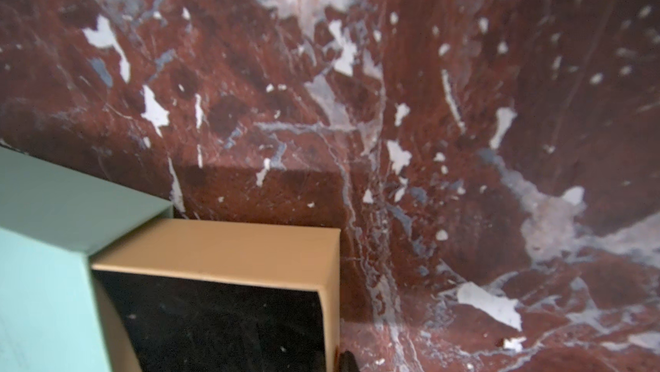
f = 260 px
Estimate the sideways and vertical offset of the box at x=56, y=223 from the gripper's line of sight. I need it in centimetres. Roughly is fine. Don't use digits.
nine centimetres left; five centimetres up
Alignment to the marble at x=479, y=122, two components please: lateral and vertical. I need it in centimetres. Roughly is fine. Don't use digits.
four centimetres right; eight centimetres up
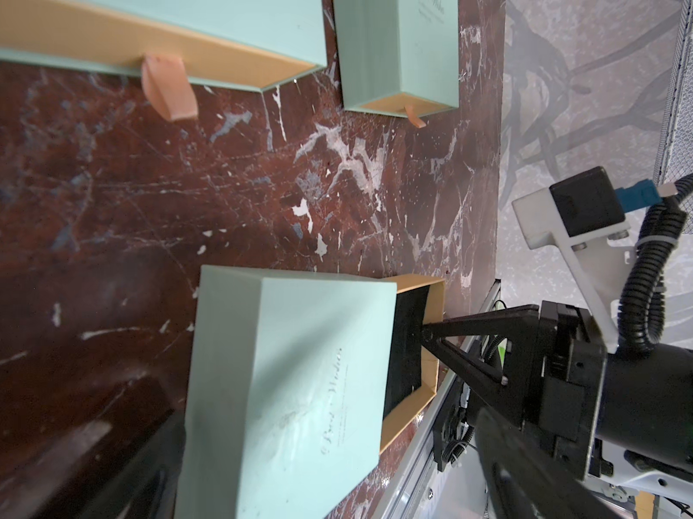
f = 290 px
Estimate the sideways and vertical offset of the marble at x=78, y=204 from the gripper's line of sight. I need it in centimetres. Roughly is fine. Don't use digits.
seven centimetres left; six centimetres up
Alignment to the box at x=396, y=36, two components please: lateral and vertical. I need it in centimetres. Roughly is fine. Don't use digits.
three centimetres right; eleven centimetres up
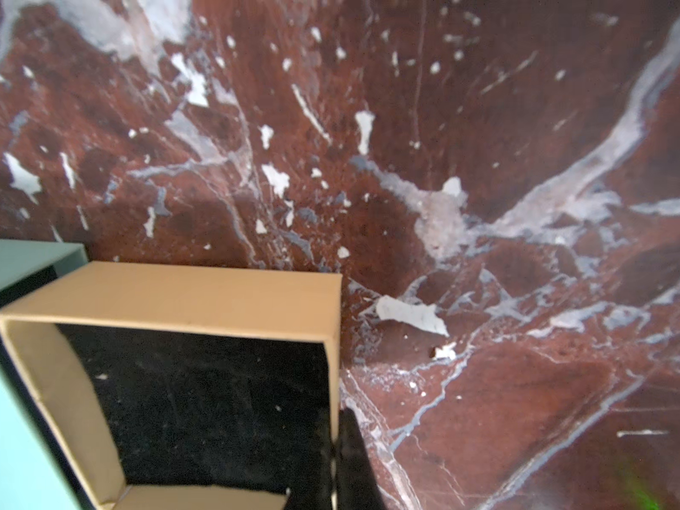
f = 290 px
Estimate the sideways and vertical offset of the box at x=234, y=303 from the gripper's line of sight. I need it in centimetres. Roughly is fine. Don't use digits.
three centimetres left; four centimetres up
Alignment to the marble, two components please: lateral and vertical. I need it in centimetres. Roughly is fine. Don't use digits.
four centimetres right; eight centimetres up
